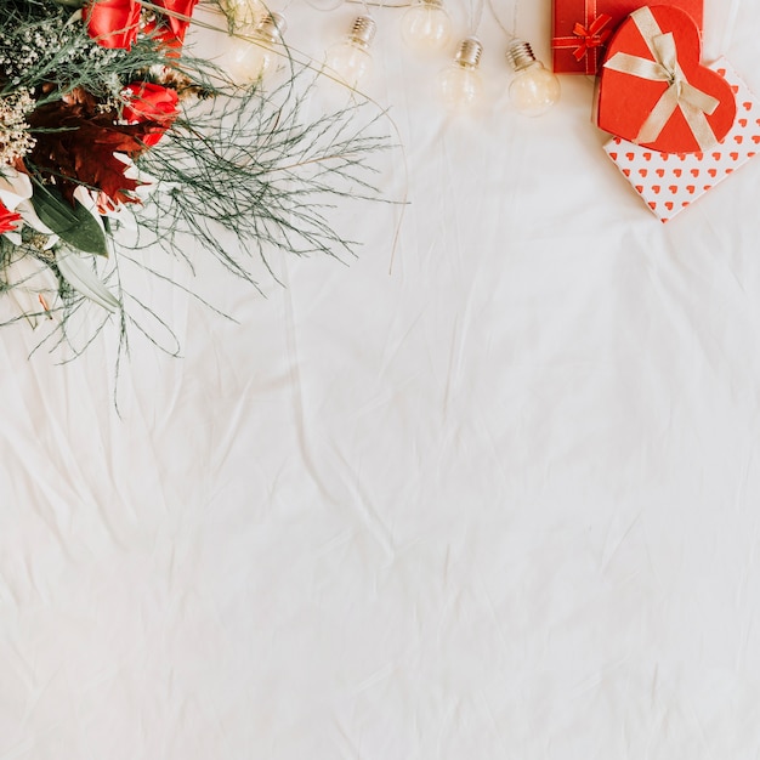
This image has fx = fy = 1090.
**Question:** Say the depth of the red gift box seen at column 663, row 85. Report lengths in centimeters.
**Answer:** 104.5

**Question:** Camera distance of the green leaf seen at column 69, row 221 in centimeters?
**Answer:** 88.5

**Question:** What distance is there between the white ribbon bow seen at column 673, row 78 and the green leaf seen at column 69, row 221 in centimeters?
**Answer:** 57.6

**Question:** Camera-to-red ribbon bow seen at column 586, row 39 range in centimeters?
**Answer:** 106.2

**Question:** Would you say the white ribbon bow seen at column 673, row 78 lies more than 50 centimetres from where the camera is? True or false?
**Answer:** True.

